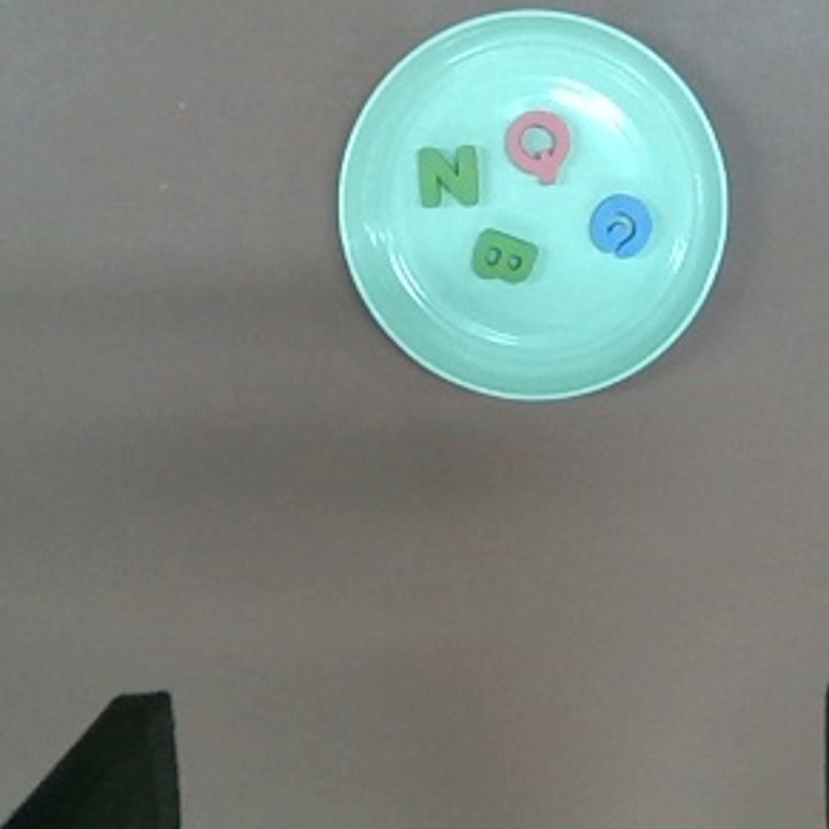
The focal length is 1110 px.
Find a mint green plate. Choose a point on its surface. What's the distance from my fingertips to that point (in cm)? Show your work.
Where the fingertips would meet: pixel (500, 707), depth ≈ 16.4 cm
Mint green plate: pixel (531, 175), depth ≈ 58.0 cm
Ahead = object depth − fingertip depth = 58.0 − 16.4 = 41.6 cm
Right of the fingertips ≈ -1.1 cm
Down from the fingertips ≈ -12.9 cm
Total distance = √(ahead² + right² + down²) = √(41.6² + (-1.1)² + (-12.9)²) = 43.6 cm
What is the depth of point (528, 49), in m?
0.57
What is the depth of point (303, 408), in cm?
60.7
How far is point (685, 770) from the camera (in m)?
0.63
